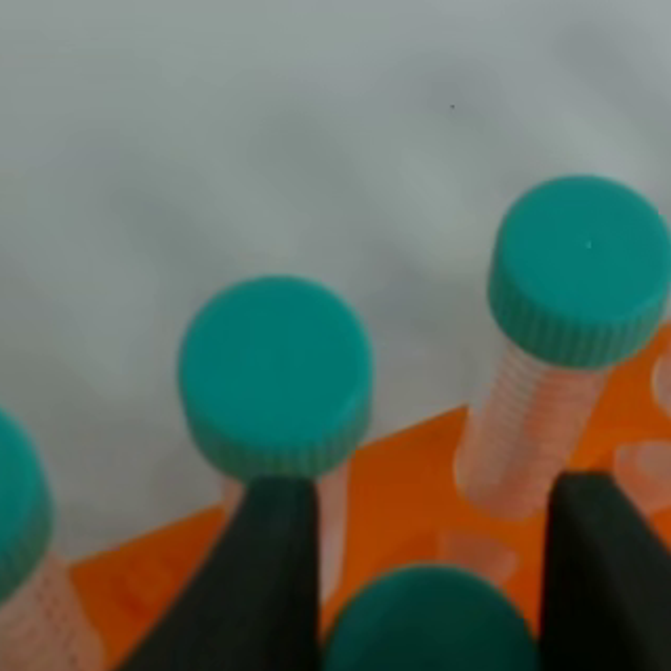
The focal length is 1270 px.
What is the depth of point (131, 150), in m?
0.277
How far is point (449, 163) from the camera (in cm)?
28.2
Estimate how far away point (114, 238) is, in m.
0.264
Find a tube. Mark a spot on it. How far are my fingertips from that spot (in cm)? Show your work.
Where the fingertips would meet: pixel (435, 565), depth ~ 12.4 cm
Tube: pixel (428, 667), depth ~ 10.6 cm
Ahead = object depth - fingertip depth = 10.6 - 12.4 = -1.8 cm
Right of the fingertips ~ -0.1 cm
Down from the fingertips ~ 0.4 cm
Total distance = sqrt(ahead**2 + right**2 + down**2) = sqrt((-1.8)**2 + (-0.1)**2 + 0.4**2) = 1.8 cm
